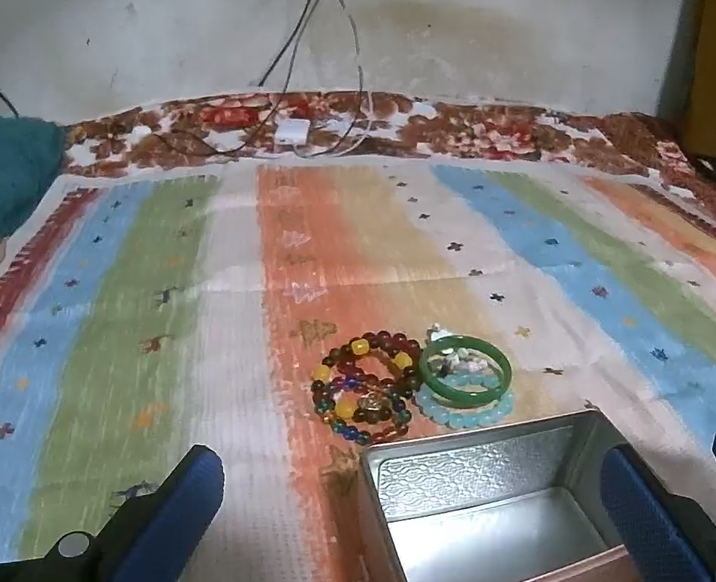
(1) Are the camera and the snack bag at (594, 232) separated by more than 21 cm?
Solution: I can't spot any snack bag.
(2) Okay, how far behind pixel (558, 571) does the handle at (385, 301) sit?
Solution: I can't spot any handle.
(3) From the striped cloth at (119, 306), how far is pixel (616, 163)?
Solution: Somewhere around 114.4 cm.
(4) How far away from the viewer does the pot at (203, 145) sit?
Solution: This image doesn't seem to have a pot in it.
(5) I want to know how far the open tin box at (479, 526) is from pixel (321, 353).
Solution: roughly 19.3 cm
